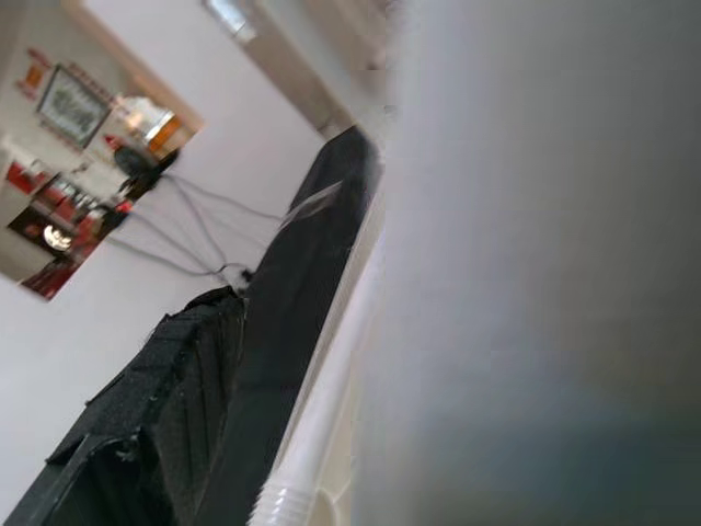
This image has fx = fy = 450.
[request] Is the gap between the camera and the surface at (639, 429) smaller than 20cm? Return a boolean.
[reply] True
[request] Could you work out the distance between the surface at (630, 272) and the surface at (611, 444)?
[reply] About 3.5cm
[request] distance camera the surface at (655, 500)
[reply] About 6.5cm
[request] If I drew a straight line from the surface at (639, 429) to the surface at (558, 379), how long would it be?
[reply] About 1.4cm
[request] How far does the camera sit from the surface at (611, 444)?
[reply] About 7.1cm
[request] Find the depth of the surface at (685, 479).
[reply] About 6.7cm
